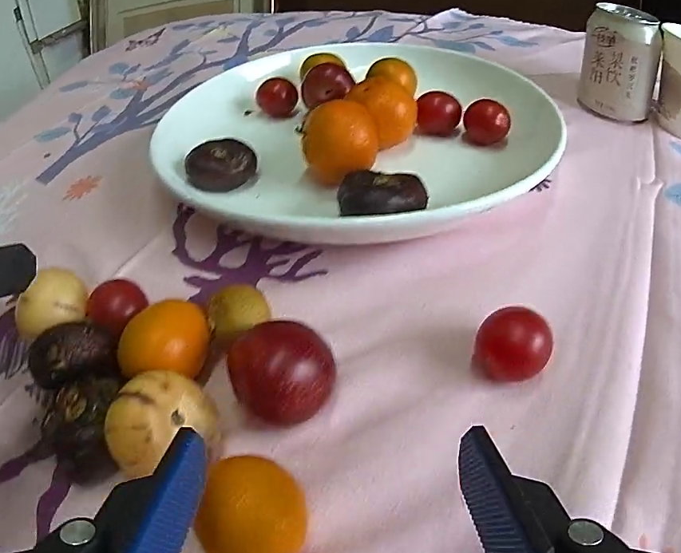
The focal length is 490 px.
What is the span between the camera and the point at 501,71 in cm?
32.9

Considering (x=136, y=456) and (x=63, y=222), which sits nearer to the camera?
(x=136, y=456)

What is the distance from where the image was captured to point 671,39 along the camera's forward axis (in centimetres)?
27.8

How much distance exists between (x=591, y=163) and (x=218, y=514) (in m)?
0.296

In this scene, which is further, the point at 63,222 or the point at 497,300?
the point at 63,222

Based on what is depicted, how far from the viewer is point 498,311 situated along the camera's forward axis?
0.589 feet

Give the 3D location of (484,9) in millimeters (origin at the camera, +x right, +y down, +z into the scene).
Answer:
(328, -619, 979)

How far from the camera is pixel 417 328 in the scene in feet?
0.669

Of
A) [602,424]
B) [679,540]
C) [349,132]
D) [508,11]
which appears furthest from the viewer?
[508,11]

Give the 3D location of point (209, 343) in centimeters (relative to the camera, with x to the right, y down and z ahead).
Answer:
(-5.1, 2.6, 18.8)

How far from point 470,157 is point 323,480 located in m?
0.211

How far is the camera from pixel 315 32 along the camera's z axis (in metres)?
0.513

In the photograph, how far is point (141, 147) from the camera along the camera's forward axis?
0.349m

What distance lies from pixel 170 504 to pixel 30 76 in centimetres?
155.9

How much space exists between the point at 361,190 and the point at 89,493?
0.575ft

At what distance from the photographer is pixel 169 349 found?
17.4 centimetres

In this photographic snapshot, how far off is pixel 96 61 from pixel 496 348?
636 millimetres

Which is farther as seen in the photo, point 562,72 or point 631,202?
point 562,72

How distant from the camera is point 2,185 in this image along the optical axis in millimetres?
339

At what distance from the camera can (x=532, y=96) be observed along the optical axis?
300 millimetres

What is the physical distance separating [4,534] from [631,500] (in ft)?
0.776

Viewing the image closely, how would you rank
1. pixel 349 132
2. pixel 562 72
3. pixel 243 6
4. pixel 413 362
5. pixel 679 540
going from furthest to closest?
pixel 243 6 > pixel 562 72 > pixel 349 132 > pixel 413 362 > pixel 679 540

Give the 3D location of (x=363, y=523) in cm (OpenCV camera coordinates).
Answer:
(0.8, 8.0, 14.6)
